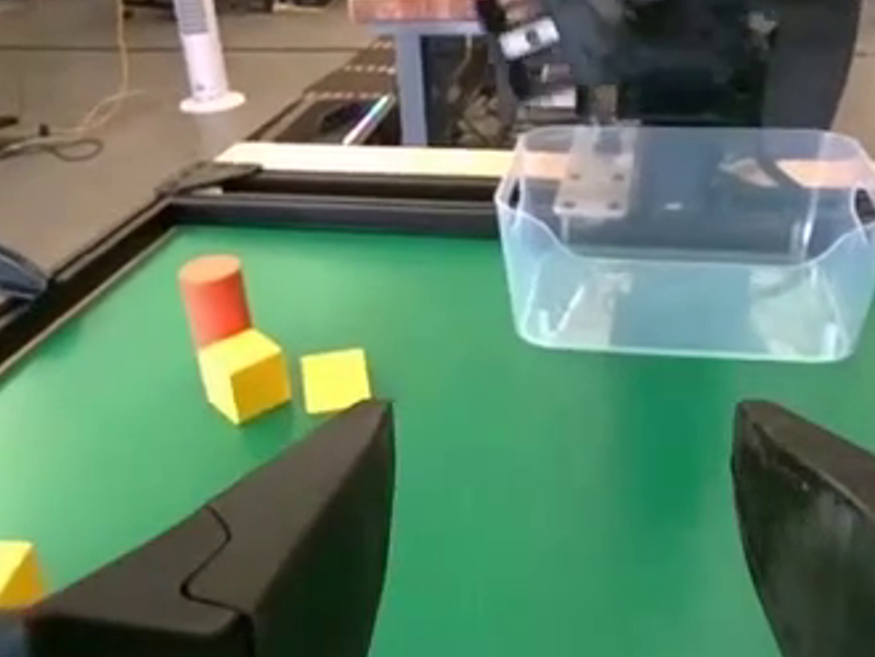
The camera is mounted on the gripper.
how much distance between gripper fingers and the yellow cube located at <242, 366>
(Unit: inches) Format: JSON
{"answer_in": 12.4}
